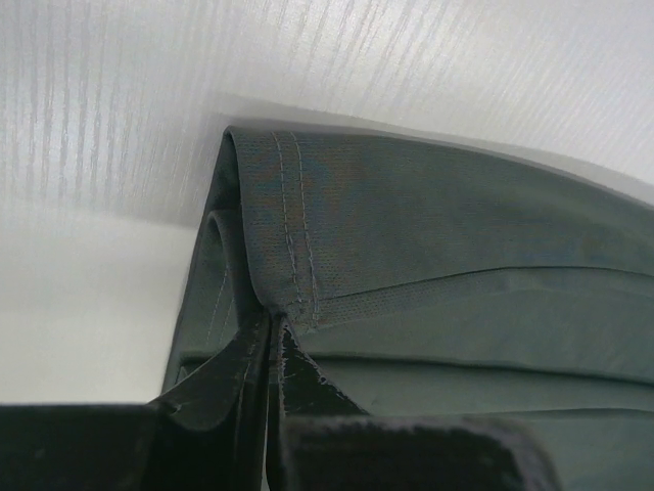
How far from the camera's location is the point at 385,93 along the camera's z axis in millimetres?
153

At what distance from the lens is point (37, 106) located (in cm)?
12.7

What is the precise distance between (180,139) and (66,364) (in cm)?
11.7

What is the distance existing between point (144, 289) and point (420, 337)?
129 millimetres

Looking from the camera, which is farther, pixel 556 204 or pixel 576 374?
pixel 576 374

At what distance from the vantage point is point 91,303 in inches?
6.68

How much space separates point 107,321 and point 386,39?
152mm

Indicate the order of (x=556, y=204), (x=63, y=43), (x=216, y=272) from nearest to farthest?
(x=63, y=43)
(x=216, y=272)
(x=556, y=204)

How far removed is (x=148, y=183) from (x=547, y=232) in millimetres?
169

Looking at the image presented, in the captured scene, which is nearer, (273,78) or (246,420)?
(246,420)

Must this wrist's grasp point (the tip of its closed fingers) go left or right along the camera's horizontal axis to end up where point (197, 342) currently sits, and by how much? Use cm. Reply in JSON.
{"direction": "left", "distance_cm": 3.4}

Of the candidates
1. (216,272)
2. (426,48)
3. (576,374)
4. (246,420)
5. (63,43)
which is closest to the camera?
(246,420)

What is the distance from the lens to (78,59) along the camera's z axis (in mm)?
123

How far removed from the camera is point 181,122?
141 mm

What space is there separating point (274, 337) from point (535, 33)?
134 millimetres

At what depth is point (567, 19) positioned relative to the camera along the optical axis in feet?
0.510

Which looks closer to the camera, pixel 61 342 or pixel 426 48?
pixel 426 48

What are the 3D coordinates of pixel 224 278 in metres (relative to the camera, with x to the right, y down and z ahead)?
(-0.042, 0.013, 0.172)

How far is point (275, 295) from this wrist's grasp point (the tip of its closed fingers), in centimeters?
1.2

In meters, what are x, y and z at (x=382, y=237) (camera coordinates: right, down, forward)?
(0.020, -0.003, 0.172)

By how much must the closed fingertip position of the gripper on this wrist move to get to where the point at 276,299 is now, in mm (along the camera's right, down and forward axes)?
(4, -5, 10)

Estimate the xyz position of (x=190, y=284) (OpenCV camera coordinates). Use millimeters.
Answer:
(-56, 16, 172)

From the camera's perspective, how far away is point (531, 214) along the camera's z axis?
194 millimetres

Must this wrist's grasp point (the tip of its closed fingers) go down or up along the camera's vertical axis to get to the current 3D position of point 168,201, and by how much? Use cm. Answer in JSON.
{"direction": "up", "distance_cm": 4.0}

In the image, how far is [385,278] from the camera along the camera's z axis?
0.178 m

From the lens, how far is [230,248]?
15.2cm

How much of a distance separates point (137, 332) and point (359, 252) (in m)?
0.102
